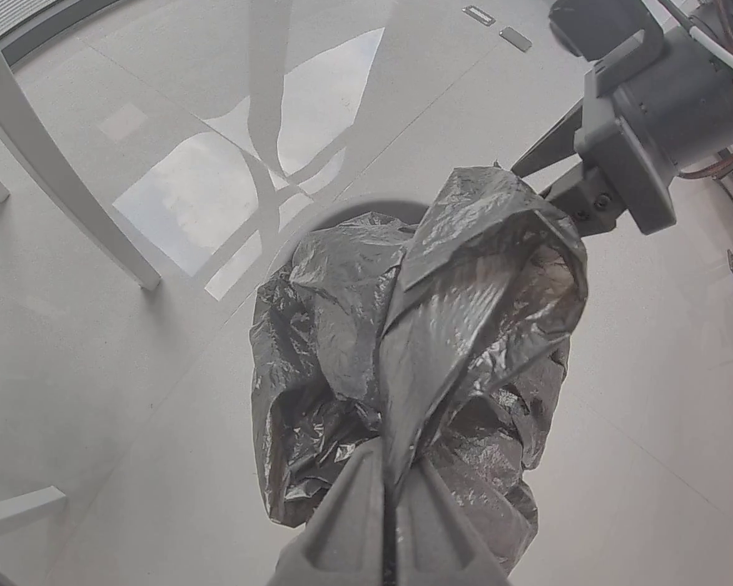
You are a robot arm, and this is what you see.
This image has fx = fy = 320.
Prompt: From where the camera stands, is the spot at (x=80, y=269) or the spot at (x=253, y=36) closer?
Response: spot at (x=80, y=269)

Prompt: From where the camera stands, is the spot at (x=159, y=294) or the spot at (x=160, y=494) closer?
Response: spot at (x=160, y=494)

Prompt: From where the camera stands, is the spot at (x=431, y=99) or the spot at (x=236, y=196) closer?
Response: spot at (x=236, y=196)

